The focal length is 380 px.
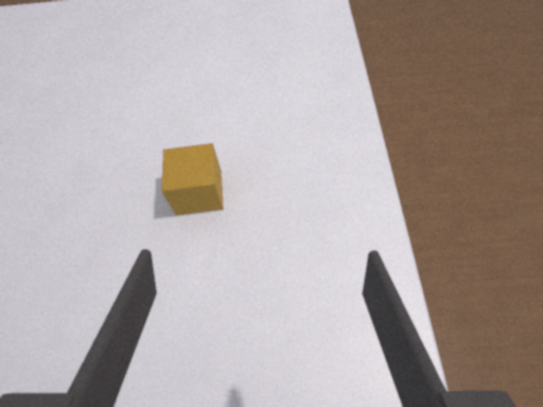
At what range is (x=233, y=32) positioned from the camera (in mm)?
466

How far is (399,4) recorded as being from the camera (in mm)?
1774

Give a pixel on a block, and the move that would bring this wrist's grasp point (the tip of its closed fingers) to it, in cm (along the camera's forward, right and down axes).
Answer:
(192,179), offset (17.6, -6.0, -4.3)

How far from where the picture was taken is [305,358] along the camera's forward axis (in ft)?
0.902

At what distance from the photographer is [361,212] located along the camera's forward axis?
0.331m

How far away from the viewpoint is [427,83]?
151.3 cm

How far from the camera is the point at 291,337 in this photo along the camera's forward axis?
28.3 cm

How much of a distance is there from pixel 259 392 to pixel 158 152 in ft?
0.782

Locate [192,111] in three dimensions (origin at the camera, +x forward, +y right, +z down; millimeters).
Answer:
(404, -83, -97)

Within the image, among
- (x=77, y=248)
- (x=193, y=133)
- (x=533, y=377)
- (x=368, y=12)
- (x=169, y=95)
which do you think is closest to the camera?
(x=77, y=248)

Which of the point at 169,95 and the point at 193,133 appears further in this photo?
the point at 169,95

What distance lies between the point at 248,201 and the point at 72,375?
0.189 metres

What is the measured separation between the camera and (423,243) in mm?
1177

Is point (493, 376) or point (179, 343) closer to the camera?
point (179, 343)

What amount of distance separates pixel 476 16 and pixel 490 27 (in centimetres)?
8.6

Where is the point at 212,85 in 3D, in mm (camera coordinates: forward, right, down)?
(422, -65, -130)

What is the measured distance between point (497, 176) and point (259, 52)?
44.86 inches

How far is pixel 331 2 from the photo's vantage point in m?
0.483
